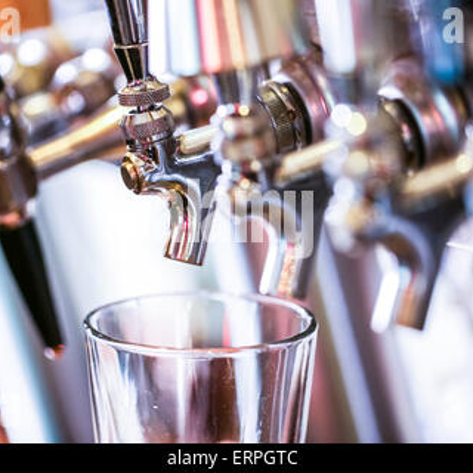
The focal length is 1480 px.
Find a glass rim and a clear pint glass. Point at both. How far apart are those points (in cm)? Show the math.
Glass rim: pixel (207, 351), depth ≈ 54.8 cm
Clear pint glass: pixel (200, 370), depth ≈ 55.1 cm
Difference in the image plane ≈ 0.8 cm
Depth difference = 55.1 − 54.8 = 0.3 cm
Straight-line distance = √(difference in the image plane² + depth difference²) = √(0.8² + 0.3²) = 0.9 cm
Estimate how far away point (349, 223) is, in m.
0.54
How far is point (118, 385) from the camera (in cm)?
56.7
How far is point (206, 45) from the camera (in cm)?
45.3
